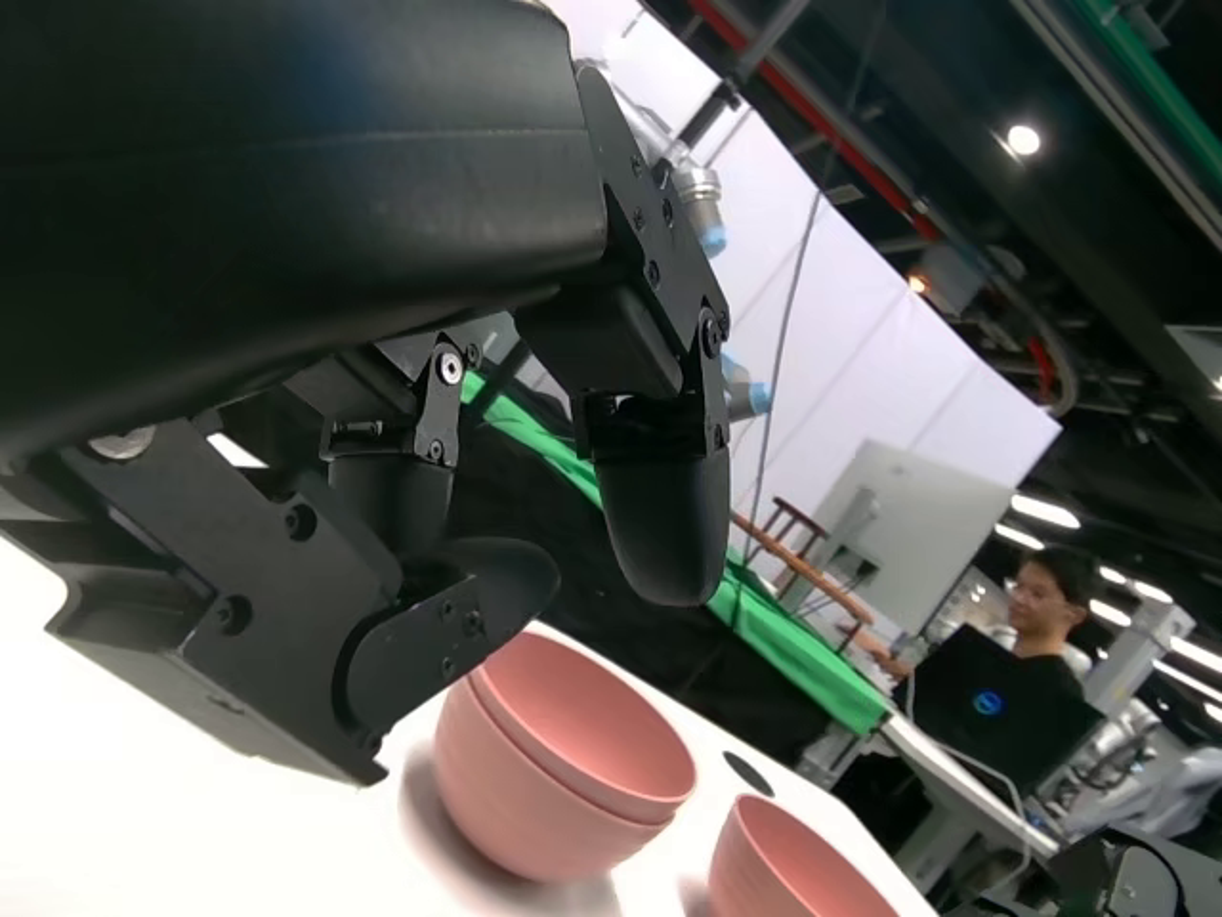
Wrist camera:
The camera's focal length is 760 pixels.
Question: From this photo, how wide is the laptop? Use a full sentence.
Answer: Measured across, the laptop comes to 22.4 cm.

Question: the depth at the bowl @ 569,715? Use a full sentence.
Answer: The estimated depth of the bowl @ 569,715 from the camera is 40.6 cm.

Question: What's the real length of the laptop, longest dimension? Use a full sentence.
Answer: The estimated length of the laptop is 36.2 cm.

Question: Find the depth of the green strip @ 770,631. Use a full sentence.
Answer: Along the camera's viewing axis, the green strip @ 770,631 is 114.4 cm out.

